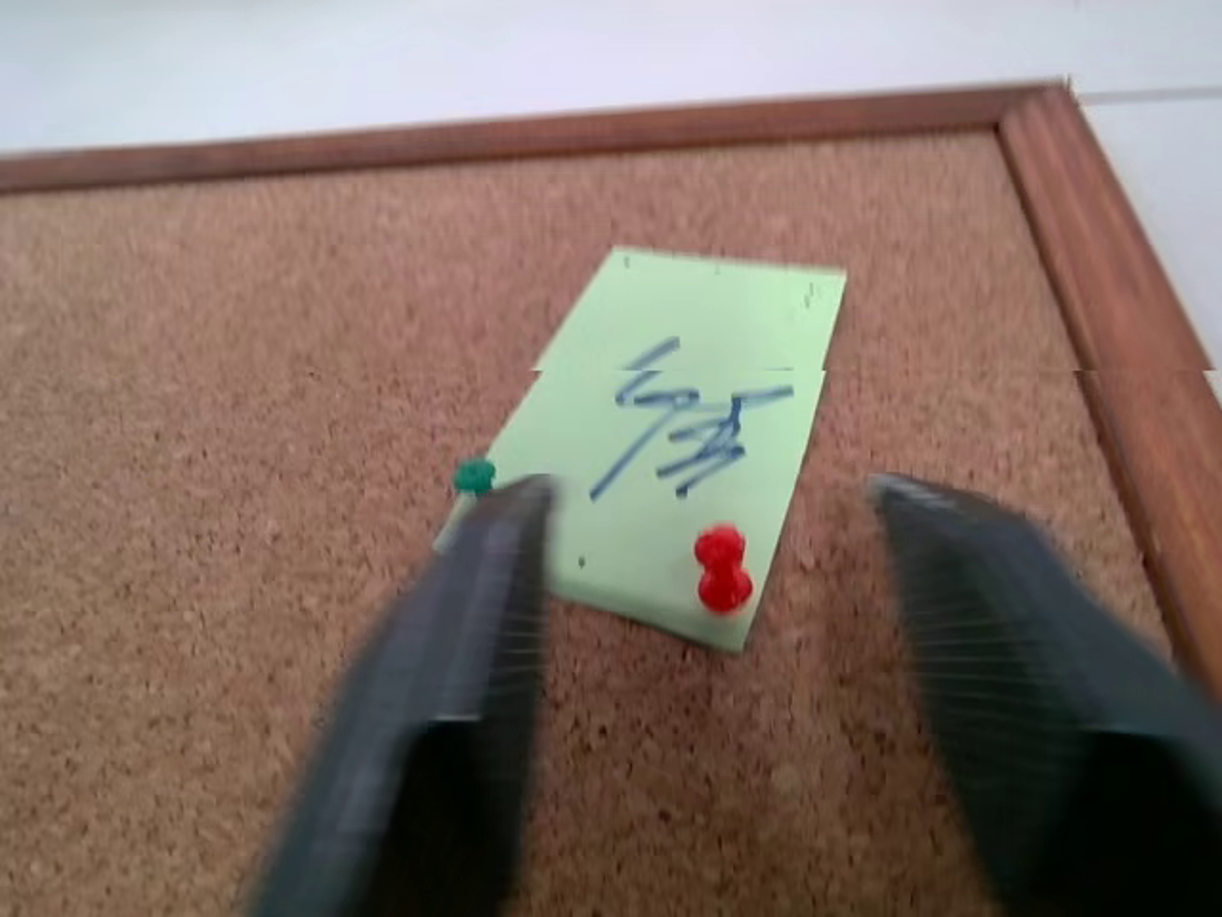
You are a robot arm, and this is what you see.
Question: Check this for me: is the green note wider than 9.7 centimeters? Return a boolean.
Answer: false

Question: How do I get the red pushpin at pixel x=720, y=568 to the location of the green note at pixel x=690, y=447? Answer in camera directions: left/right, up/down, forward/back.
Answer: left 0.1 centimeters, up 1.7 centimeters and forward 2.4 centimeters

